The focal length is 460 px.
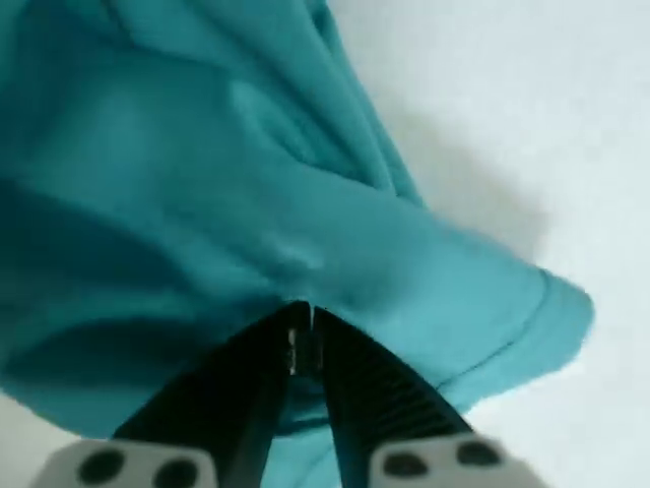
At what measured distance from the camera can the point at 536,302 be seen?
134mm

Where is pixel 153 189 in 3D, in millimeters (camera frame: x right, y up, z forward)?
(-45, 13, 125)

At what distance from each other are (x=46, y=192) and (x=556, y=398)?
7.20 inches

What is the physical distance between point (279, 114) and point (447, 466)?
9.0 cm

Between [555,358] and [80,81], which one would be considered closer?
[80,81]

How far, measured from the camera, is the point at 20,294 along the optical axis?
13.1cm

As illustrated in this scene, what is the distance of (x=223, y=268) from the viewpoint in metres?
0.13

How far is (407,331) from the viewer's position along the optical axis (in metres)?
0.13

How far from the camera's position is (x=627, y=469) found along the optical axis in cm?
18.6

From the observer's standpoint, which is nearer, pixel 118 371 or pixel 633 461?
pixel 118 371

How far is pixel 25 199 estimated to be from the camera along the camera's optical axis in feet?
0.41

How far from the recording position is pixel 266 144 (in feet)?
0.40

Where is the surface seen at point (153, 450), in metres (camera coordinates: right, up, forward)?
(-0.026, -0.034, 0.074)

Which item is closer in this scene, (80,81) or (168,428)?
(168,428)

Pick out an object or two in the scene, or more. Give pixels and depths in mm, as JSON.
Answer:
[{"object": "white table", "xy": [489, 102], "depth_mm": 134}, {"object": "teal shirt", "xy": [152, 182], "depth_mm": 124}, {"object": "stitched hem", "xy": [527, 317], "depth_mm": 135}]

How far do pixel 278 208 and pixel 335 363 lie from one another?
0.04m

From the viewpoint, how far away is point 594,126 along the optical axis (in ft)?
0.45
